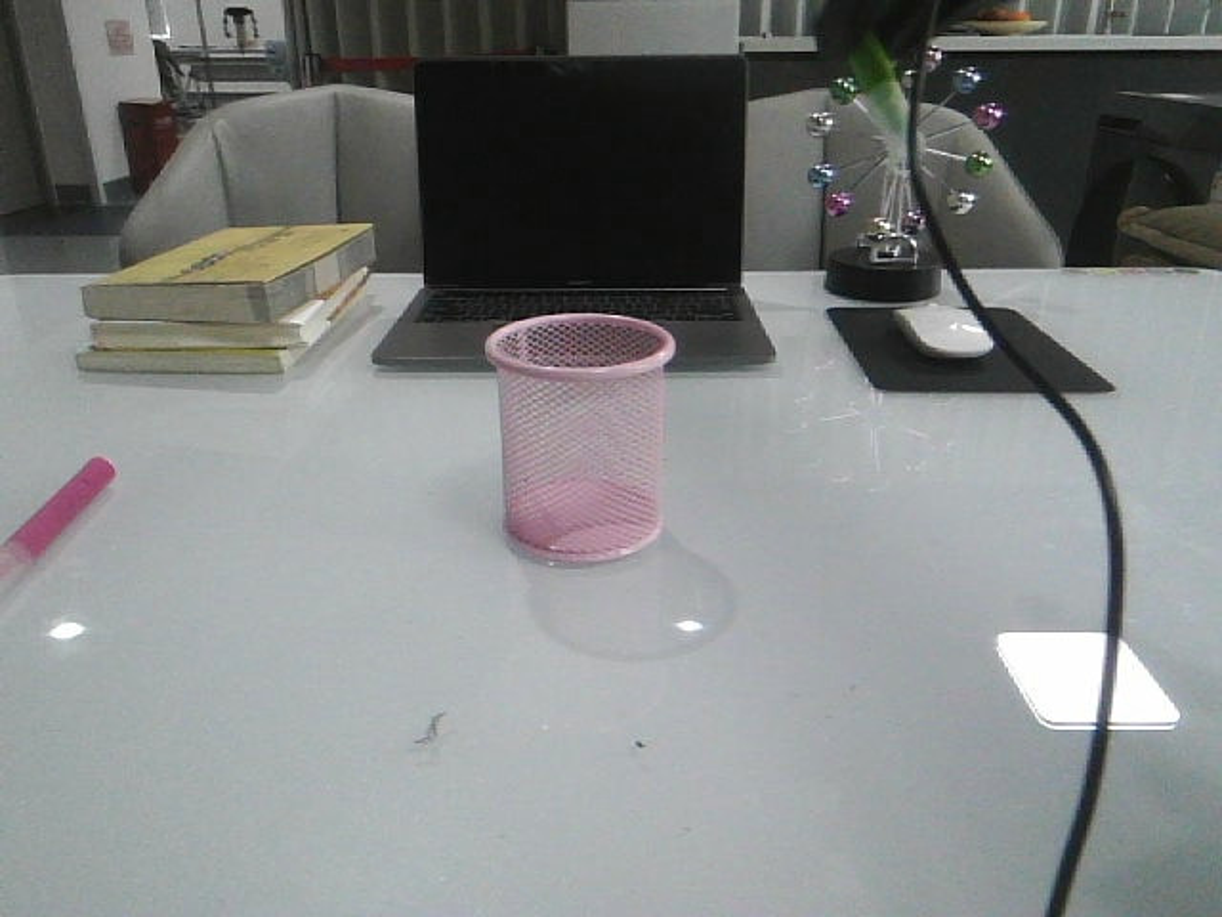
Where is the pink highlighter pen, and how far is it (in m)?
(98, 474), 0.508 m
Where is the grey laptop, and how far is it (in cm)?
(592, 182), 86.5 cm
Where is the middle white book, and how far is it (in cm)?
(291, 331), 69.7 cm
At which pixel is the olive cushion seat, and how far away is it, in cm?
(1192, 234), 155.3 cm
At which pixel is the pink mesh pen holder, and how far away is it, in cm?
(583, 390), 41.5 cm
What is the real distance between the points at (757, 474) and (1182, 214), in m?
1.463
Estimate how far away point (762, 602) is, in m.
0.418
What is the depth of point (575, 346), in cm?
48.9
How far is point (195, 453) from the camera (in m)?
0.567
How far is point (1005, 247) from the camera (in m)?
1.022
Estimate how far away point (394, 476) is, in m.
0.539
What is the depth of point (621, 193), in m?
0.869
